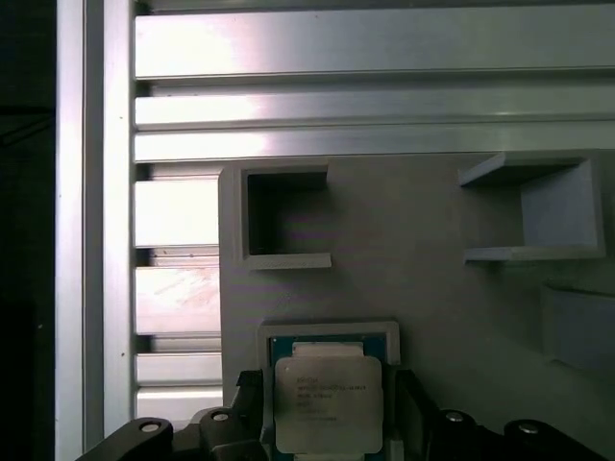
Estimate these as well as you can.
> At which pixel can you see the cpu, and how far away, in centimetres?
330,389, 15.0 cm
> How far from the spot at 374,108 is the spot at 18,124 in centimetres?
111.2
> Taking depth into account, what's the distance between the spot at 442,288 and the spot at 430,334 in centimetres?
2.1
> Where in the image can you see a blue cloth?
Not in this picture
